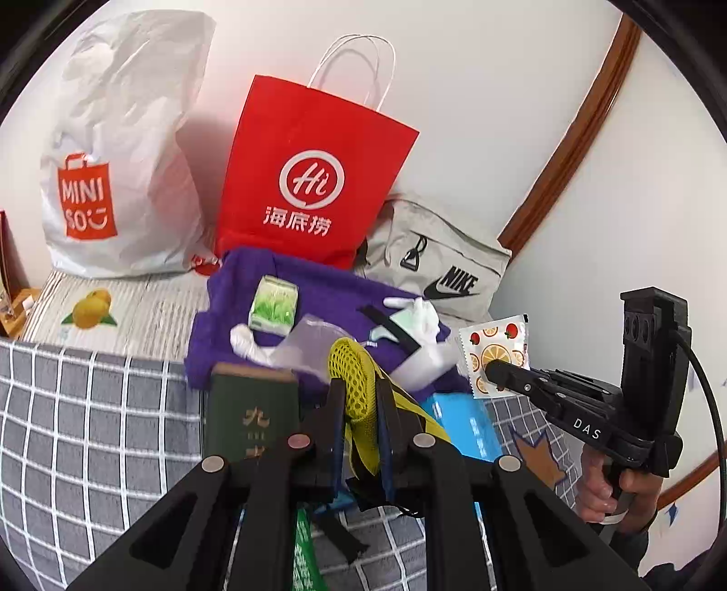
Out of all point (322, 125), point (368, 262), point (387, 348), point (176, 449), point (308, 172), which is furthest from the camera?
point (368, 262)

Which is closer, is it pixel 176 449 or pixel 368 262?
pixel 176 449

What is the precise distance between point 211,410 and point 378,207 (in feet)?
1.119

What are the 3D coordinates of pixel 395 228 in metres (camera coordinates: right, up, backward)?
(0.064, 0.148, -0.457)

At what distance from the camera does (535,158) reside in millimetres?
539

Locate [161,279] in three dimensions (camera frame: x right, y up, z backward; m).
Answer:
(-0.267, 0.049, -0.308)

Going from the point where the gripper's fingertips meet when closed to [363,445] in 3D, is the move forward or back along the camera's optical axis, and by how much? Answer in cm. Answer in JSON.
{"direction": "back", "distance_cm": 2.8}

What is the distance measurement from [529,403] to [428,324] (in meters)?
0.306

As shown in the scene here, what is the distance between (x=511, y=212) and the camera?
0.665 m

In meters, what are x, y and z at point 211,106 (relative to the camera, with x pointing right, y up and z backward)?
(-0.222, 0.315, -0.287)

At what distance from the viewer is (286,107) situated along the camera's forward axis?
0.250 meters

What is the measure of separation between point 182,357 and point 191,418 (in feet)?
0.245

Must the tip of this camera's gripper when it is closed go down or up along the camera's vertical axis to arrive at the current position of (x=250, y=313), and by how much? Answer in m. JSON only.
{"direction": "up", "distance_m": 0.038}

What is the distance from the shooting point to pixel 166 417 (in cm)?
20.0

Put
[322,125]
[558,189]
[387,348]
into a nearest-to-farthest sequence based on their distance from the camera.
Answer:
[322,125] < [387,348] < [558,189]

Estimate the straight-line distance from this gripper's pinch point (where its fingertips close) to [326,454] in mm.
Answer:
60

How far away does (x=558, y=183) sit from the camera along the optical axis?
55.2 centimetres

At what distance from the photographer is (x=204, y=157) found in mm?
342

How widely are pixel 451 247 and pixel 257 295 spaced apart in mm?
341

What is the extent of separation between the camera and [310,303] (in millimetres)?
399

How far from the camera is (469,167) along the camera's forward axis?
1.724 ft

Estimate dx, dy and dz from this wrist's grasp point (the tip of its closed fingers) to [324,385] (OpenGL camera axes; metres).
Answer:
(-0.034, -0.036, -0.144)

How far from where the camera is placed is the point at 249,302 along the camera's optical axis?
1.125ft

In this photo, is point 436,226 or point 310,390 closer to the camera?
point 310,390

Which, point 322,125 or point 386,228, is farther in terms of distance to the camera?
point 386,228

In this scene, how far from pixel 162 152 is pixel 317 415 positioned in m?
0.280

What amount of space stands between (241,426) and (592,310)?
751 millimetres
